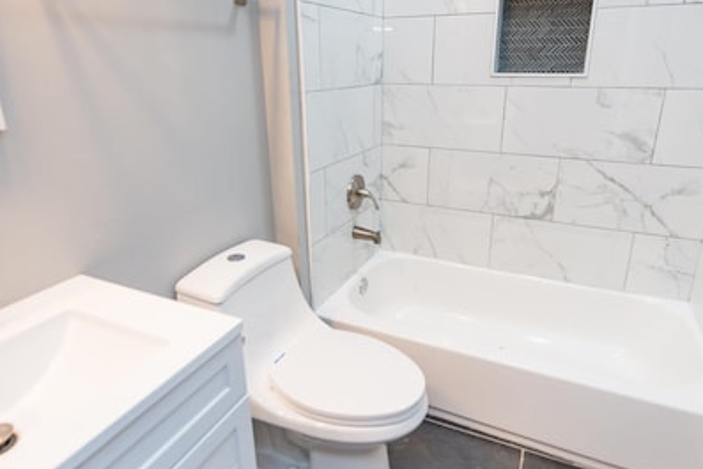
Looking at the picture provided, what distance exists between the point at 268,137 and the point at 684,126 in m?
1.59

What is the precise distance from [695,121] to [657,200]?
0.34m

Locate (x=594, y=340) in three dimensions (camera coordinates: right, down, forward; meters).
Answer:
(1.13, 0.48, 2.05)

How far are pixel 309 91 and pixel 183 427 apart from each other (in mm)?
1121

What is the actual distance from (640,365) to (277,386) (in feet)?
5.18

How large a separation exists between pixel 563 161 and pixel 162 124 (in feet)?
5.24

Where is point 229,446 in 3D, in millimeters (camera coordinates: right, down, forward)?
(-245, 427, 949)

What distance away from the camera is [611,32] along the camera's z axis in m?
1.64

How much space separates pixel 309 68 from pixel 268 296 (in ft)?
2.61

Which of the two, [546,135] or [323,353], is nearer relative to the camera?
[323,353]

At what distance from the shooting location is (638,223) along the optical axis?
184cm

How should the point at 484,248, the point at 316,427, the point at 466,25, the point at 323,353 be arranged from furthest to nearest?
1. the point at 484,248
2. the point at 466,25
3. the point at 323,353
4. the point at 316,427

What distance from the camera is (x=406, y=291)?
2.36m

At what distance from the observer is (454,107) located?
2.00 meters

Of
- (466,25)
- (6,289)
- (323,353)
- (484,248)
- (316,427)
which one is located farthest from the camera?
(484,248)

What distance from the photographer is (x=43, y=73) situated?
92 centimetres

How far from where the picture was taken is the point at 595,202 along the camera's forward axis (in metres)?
1.88

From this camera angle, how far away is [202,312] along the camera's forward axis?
0.92 metres

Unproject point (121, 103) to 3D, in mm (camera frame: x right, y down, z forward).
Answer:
(-560, -325, 1083)

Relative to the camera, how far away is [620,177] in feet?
5.94

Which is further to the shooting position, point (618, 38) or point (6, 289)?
point (618, 38)

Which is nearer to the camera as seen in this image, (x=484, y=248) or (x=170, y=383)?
(x=170, y=383)

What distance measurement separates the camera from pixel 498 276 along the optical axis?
2.17m
